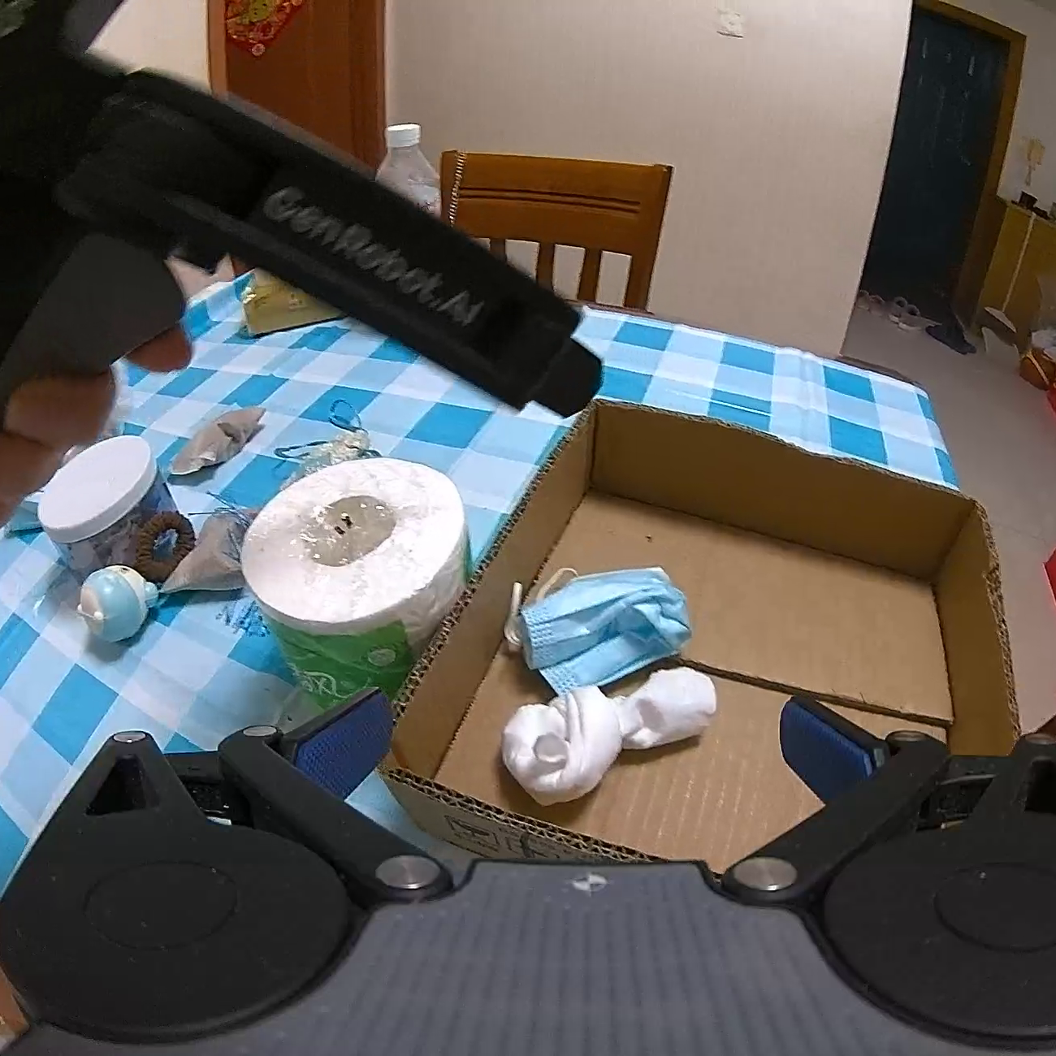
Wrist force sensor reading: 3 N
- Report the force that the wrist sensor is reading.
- The wrist force sensor is reading 3 N.
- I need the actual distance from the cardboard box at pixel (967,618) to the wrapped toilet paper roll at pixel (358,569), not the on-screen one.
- 30.7 cm.
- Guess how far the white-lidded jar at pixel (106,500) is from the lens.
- 28.5 cm.
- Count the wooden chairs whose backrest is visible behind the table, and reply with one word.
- One
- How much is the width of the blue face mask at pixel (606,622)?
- 5.2 cm.
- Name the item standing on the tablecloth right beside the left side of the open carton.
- A large paper roll in partly green wrapping stands beside the carton.
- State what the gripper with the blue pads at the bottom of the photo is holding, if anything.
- The gripper's jaws are open and it isn't holding anything.
